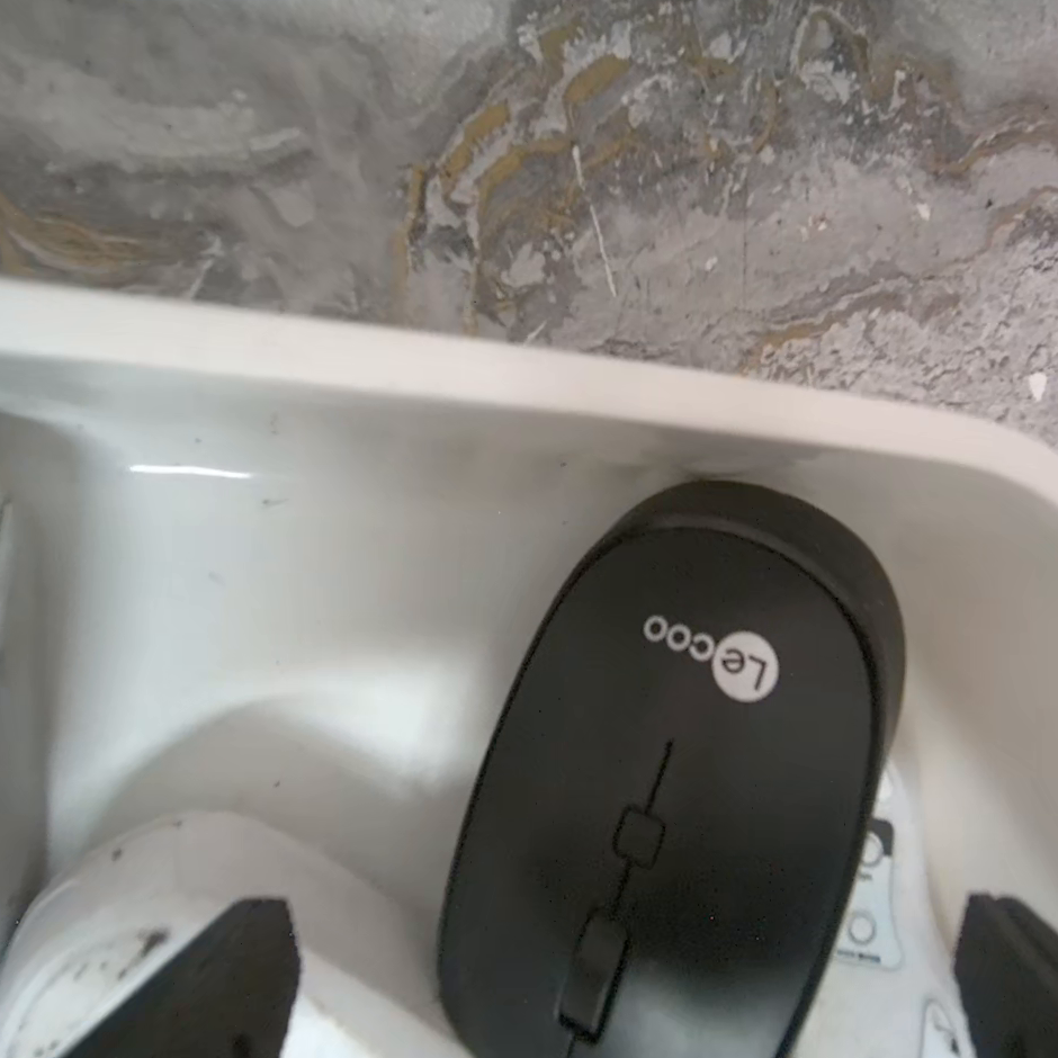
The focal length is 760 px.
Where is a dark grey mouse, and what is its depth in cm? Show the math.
Position in the image: (688, 753)
Opposite edges: (482, 764), (853, 874)
Apparent span = √((853 − 482)² + (874 − 764)²) = 387 px
Real span ≈ 5.7 cm
Depth = focal length × real span ÷ apparent span = 760 × 5.7 ÷ 387 = 11.2 cm
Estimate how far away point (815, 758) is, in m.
0.111
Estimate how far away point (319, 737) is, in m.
0.139
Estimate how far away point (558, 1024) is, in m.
0.112
